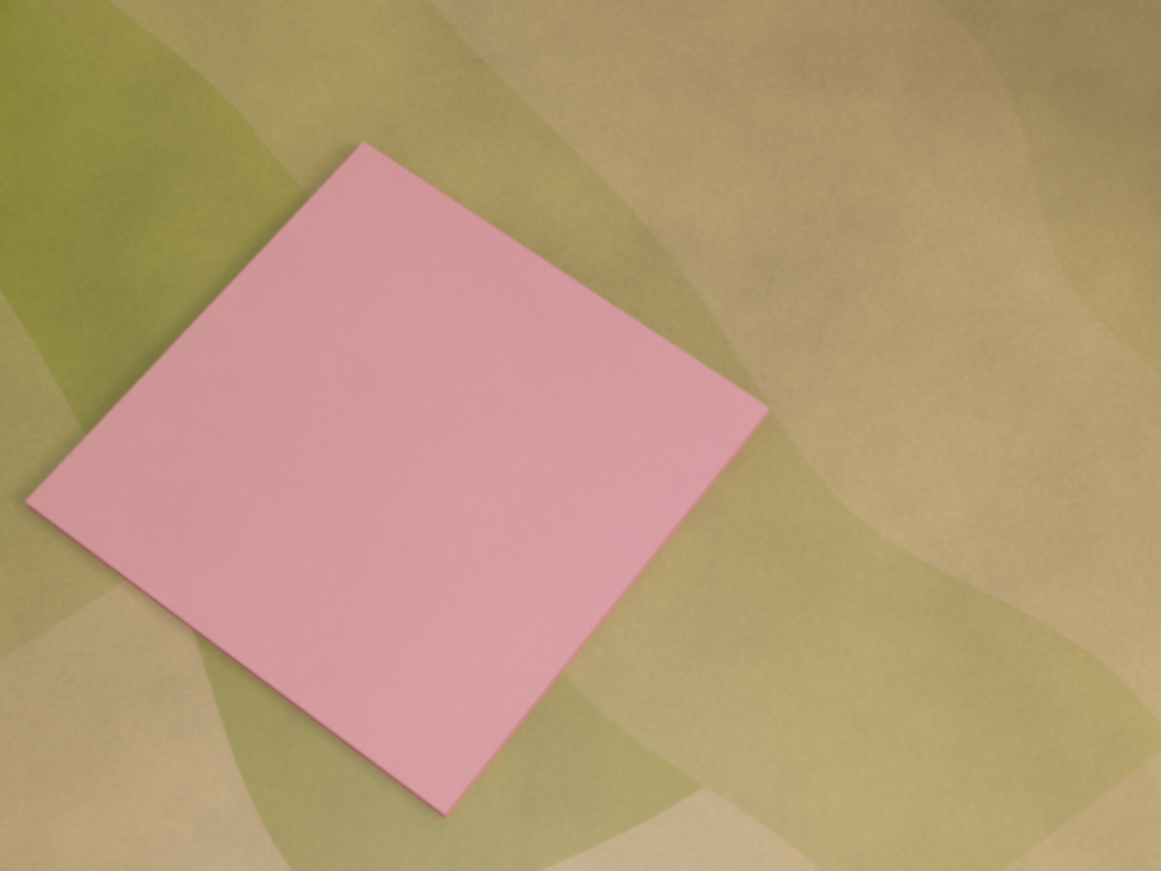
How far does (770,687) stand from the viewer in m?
0.33

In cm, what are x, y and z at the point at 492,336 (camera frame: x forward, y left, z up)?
(35.7, 1.4, 1.6)

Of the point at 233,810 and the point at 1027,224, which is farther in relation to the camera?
the point at 1027,224

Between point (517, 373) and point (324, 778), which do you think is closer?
point (324, 778)

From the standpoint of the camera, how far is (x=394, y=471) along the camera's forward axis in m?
0.35

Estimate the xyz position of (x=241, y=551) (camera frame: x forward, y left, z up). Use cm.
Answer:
(34.0, 5.1, -1.7)

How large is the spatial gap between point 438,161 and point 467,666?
0.292 feet

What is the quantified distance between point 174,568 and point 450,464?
0.04 meters

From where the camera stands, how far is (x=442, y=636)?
33.5 cm

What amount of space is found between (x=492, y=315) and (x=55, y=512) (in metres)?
0.07

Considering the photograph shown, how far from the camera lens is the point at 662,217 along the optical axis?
36.9 cm

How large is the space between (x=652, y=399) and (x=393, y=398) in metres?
0.04

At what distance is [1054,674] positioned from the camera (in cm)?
33.5

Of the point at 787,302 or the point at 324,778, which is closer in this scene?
the point at 324,778

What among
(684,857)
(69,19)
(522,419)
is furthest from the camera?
(69,19)

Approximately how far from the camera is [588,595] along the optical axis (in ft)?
1.11

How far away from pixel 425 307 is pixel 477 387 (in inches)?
0.65

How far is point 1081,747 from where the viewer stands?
0.33 metres

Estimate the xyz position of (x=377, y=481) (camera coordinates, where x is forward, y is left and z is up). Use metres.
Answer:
(0.346, 0.031, -0.007)

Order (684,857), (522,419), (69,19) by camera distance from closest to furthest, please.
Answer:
1. (684,857)
2. (522,419)
3. (69,19)

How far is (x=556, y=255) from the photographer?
366mm

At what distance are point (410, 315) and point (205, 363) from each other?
0.03 m

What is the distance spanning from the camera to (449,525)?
1.124 feet
